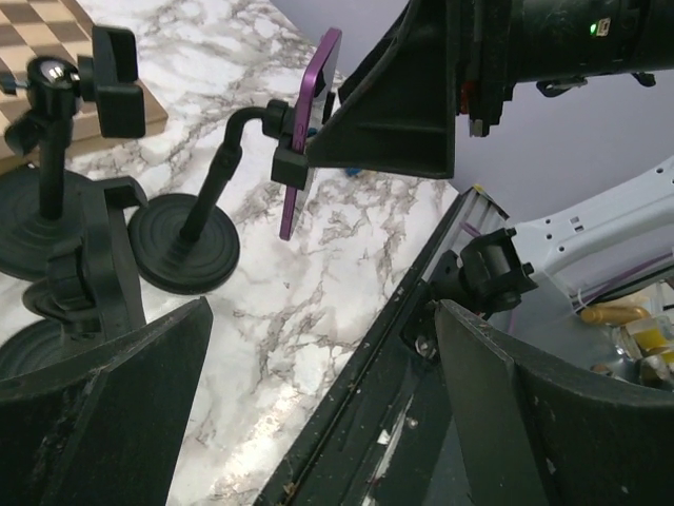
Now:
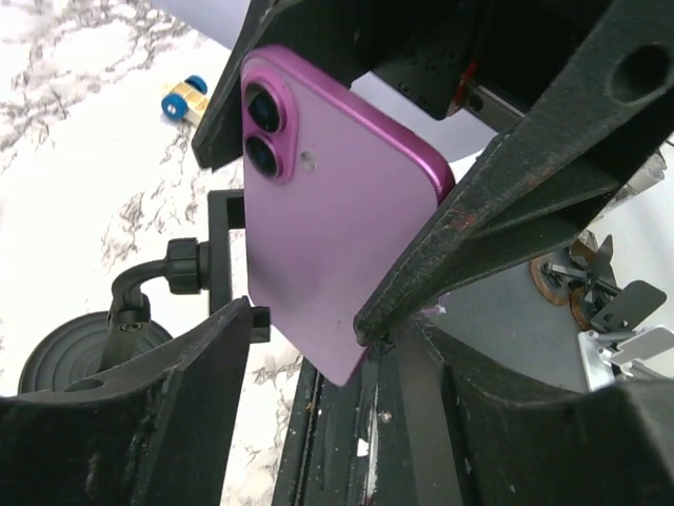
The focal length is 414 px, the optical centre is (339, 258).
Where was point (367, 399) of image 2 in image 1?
[400, 402]
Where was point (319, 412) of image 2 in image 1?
[358, 391]
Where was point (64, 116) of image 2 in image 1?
hidden
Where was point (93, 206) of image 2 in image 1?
[248, 177]
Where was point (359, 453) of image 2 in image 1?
[379, 441]
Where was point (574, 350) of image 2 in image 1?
hidden
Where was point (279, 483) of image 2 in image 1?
[309, 427]
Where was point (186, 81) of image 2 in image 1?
hidden
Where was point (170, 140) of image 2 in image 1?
hidden
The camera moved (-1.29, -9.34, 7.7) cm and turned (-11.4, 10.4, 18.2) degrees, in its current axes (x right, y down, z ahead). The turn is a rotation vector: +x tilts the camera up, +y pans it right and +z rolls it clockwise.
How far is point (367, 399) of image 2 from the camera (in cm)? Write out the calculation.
Same point in image 1: (400, 402)
Lens distortion: small
Without the rotation = (400, 402) rotated by (11.4, -10.4, -18.2) degrees = (351, 301)
Parallax in y = 301 − 399 = -98 px
Pixels from centre = 301 − 258 = 43 px
Depth = (focal length × move down − pixels from centre × move ahead) / parallax = (414 × (-9.34) − 43 × 7.7) / (-98) = (-3866.76 − 331.1) / (-98) = -4197.86 / (-98) = 42.8 cm
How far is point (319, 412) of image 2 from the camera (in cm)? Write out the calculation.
Same point in image 1: (358, 391)
Lens distortion: small
Without the rotation = (358, 391) rotated by (11.4, -10.4, -18.2) degrees = (311, 305)
Parallax in y = 305 − 412 = -107 px
Pixels from centre = 305 − 258 = 47 px
Depth = (focal length × move down − pixels from centre × move ahead) / parallax = (414 × (-9.34) − 47 × 7.7) / (-107) = (-3866.76 − 361.9) / (-107) = -4228.66 / (-107) = 39.5 cm
